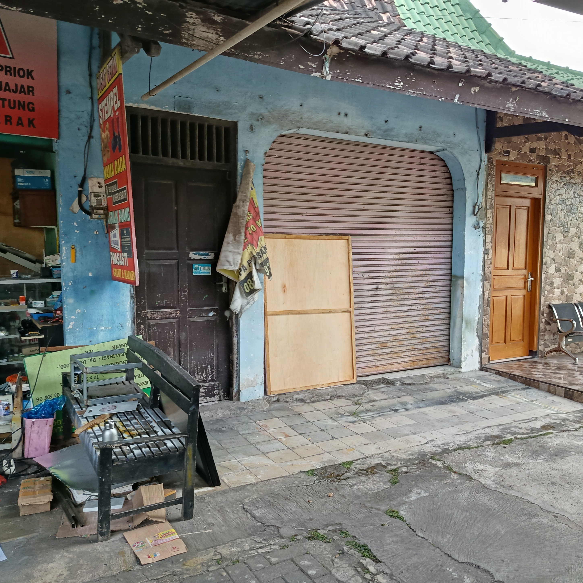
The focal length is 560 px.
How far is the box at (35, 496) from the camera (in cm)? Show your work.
Endpoints: (35, 477), (35, 513)
Real size ≈ 20.4 cm
Size in pixels = 513 - 477 = 36 px
Depth = focal length * real size / size in pixels = 560 * 20.4 / 36 = 317.3 cm
